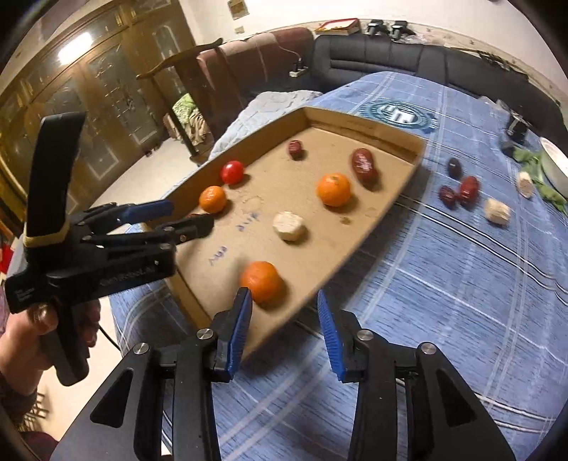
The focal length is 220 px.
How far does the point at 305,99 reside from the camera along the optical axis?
852mm

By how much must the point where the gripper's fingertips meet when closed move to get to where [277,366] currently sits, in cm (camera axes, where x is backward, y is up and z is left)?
(-1.4, -6.0, 0.5)

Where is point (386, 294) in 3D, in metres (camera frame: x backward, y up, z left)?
(-0.158, -0.047, -0.084)

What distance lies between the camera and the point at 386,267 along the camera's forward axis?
17.1cm

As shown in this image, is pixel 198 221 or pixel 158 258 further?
pixel 198 221

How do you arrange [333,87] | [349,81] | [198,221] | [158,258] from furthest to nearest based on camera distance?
[333,87]
[349,81]
[198,221]
[158,258]

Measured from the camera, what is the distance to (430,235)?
0.176m

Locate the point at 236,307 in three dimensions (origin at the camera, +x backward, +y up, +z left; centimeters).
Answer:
(-9.7, -3.3, 2.1)

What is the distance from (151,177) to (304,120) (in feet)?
7.515

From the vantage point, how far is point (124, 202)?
1.901 meters

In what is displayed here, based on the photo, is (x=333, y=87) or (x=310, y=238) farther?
(x=333, y=87)

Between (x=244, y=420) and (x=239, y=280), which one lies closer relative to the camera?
(x=244, y=420)

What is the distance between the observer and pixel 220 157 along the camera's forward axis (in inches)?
10.45

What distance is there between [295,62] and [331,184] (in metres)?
1.605

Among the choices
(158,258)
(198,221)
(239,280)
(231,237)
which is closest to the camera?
(158,258)

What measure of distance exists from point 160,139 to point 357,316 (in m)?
3.360

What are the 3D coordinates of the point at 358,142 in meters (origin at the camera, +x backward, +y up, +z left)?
(-0.276, 0.133, -0.108)

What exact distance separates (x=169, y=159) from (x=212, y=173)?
2359 mm

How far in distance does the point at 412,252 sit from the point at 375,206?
6.2cm

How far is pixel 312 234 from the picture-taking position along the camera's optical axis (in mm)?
202

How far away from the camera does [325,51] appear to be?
42.79 inches

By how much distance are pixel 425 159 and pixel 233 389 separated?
337mm

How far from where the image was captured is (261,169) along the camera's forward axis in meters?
0.279

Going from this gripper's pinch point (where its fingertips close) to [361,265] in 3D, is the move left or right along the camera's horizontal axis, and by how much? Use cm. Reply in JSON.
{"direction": "right", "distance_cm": 6.7}

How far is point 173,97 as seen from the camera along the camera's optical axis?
2.361 metres

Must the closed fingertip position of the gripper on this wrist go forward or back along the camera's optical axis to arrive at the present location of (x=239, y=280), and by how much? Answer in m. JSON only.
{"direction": "forward", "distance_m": 0.061}

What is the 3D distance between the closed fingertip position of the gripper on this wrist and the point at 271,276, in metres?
0.034
